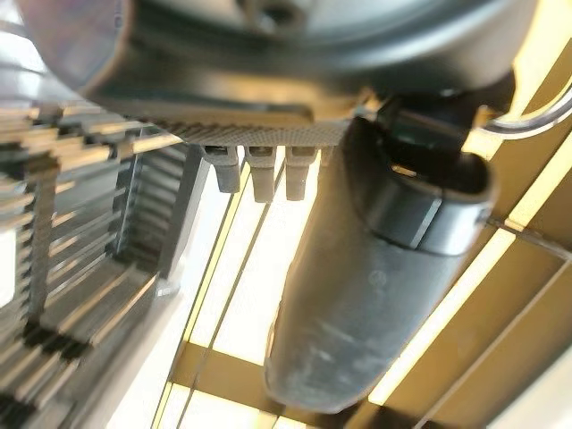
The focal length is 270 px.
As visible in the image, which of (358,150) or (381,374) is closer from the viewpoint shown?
(358,150)

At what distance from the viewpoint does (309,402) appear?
0.10 metres

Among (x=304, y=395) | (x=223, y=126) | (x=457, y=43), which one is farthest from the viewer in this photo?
(x=304, y=395)

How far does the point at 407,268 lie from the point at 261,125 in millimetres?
53

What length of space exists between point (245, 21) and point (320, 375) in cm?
10.0

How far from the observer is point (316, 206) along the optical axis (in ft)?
0.24

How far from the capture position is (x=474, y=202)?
0.06 meters

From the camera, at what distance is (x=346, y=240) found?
0.202 ft

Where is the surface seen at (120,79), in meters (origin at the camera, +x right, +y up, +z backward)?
(-0.040, 0.033, -0.060)

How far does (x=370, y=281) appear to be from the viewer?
0.207 feet

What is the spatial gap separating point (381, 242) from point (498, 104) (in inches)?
1.62

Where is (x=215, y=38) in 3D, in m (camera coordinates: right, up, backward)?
(-0.016, 0.036, -0.052)

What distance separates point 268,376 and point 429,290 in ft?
0.25

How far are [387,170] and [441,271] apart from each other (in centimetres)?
3.0

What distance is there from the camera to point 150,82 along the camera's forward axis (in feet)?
0.20

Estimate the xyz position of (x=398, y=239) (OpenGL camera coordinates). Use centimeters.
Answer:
(2.3, -0.3, -6.2)

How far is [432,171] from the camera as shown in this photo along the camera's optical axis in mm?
60

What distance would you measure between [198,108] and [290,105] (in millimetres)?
21

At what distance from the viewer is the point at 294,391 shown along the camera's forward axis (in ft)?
0.34

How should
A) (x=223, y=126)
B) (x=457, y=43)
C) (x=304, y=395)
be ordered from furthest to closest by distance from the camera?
1. (x=304, y=395)
2. (x=223, y=126)
3. (x=457, y=43)

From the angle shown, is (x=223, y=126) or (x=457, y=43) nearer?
(x=457, y=43)

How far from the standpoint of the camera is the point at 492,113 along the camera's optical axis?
0.06 meters
